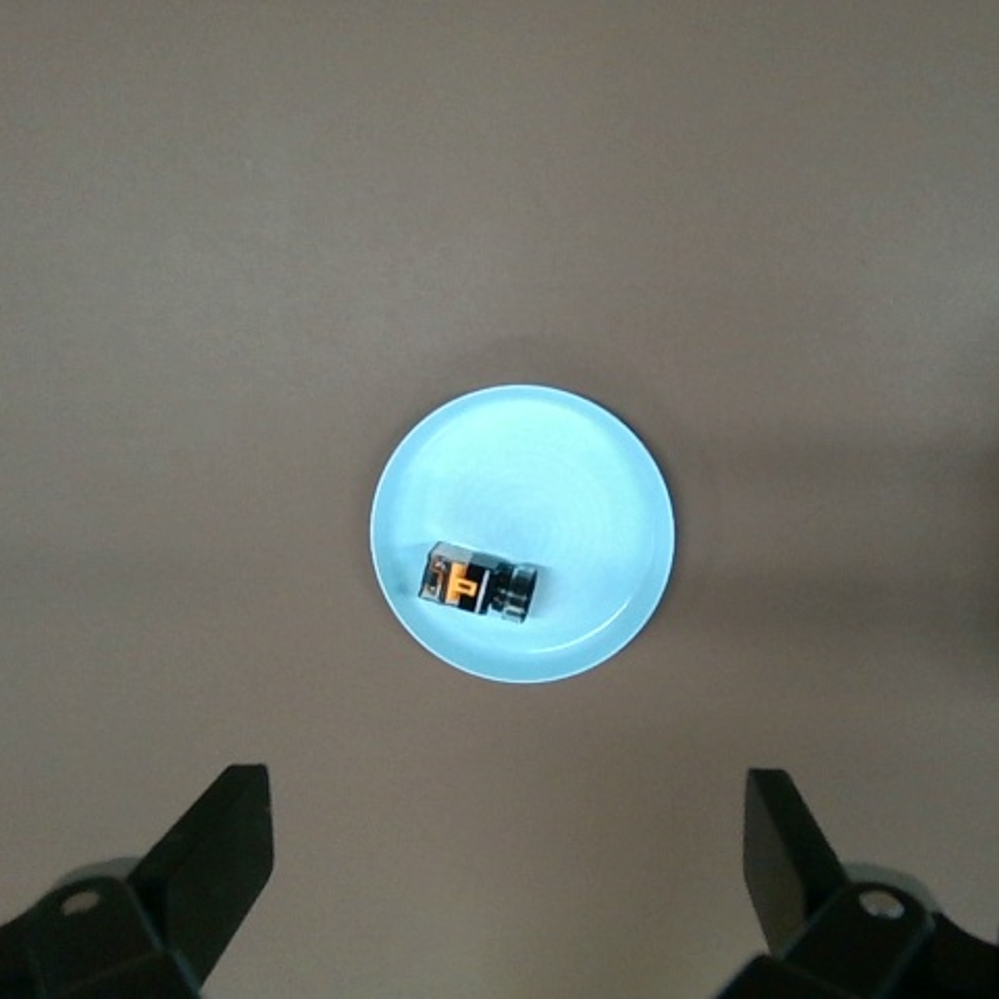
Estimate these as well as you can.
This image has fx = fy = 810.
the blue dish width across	19 centimetres.
